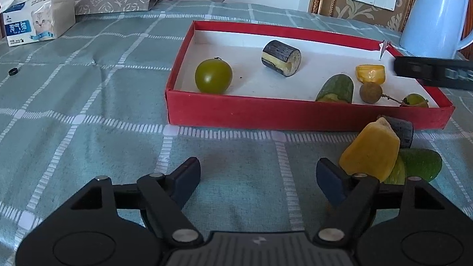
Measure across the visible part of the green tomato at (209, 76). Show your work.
True span: about 3.5 cm
Endpoints: (194, 76), (232, 76)
Span in the image = 232 - 194 = 38 px
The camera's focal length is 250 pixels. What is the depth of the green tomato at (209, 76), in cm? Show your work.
Depth = focal length * true span / span in the image = 250 * 3.5 / 38 = 23.0 cm
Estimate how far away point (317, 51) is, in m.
0.37
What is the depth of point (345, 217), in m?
0.07
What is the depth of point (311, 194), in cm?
16.1
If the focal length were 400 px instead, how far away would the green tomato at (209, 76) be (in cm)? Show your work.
Depth = focal length * true span / span in the image = 400 * 3.5 / 38 = 36.8 cm
